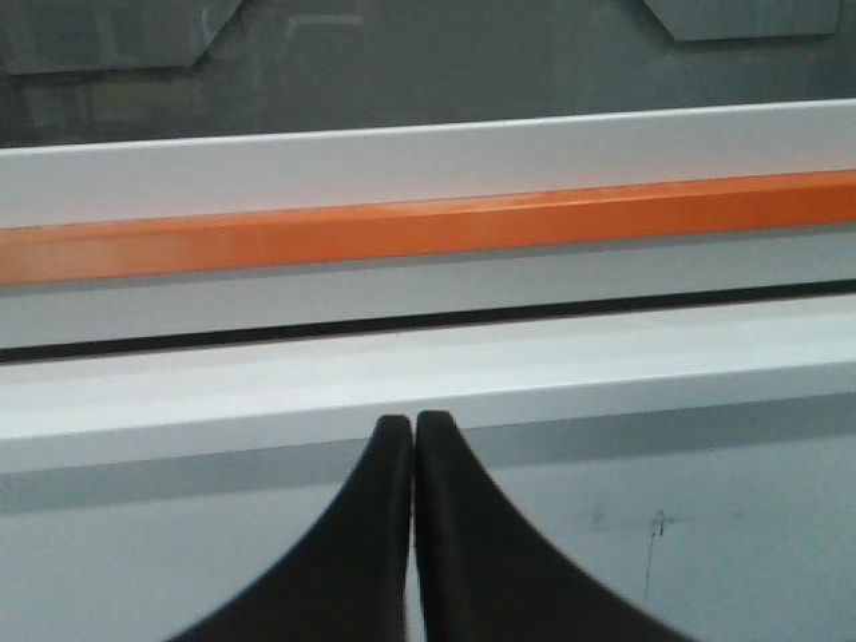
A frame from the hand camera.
Q1. How far do I need to slide sideways to line up with the orange bar?
A1. Left by 7.6 centimeters

Q2. Tool tip moves 46 centimeters along its heading. Still short of the orange bar afterwards?
A2. No

